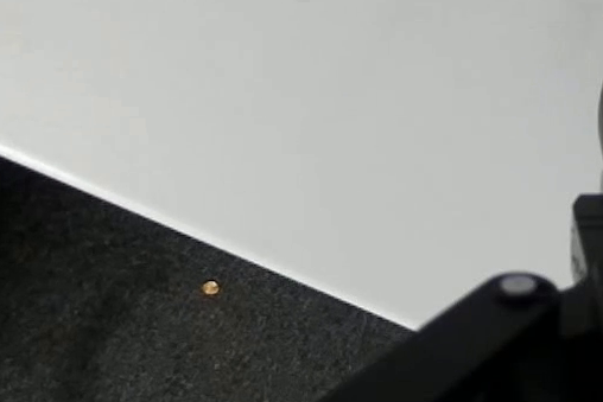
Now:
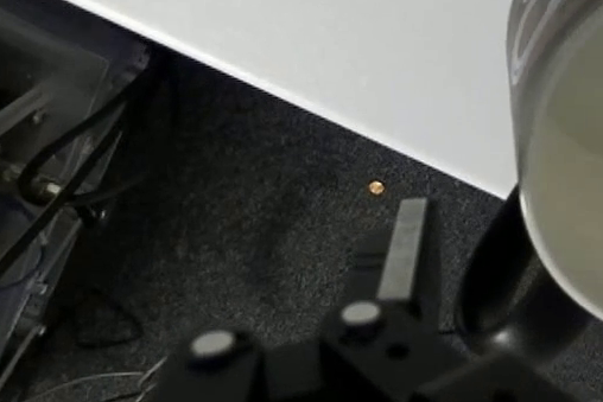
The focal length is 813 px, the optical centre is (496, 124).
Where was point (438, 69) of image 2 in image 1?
[347, 203]
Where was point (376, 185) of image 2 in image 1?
[211, 285]
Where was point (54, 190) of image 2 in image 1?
out of view
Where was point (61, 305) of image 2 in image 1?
out of view
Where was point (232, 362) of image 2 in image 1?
on the gripper
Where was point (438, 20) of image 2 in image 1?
[349, 157]
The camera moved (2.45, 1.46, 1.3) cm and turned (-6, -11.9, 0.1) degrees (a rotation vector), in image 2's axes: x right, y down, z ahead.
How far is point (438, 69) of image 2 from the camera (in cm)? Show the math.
Match in image 1: (347, 203)
Lens distortion: small
With the camera's turn undone = (347, 203) rotated by (6, 11.9, -0.1) degrees = (518, 117)
Disparity in x = 518 - 438 = 80 px
Pixels from centre = 518 - 496 = 22 px
Depth = (focal length * move right - pixels from centre * move ahead) / disparity = (813 * 2.45 - 22 * 1.3) / 80 = (1991.85 - 28.6) / 80 = 1963.25 / 80 = 24.5 cm
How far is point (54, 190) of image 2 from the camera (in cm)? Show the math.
Match in image 1: out of view, so can't triangulate
Depth by eye ~ 80.7 cm
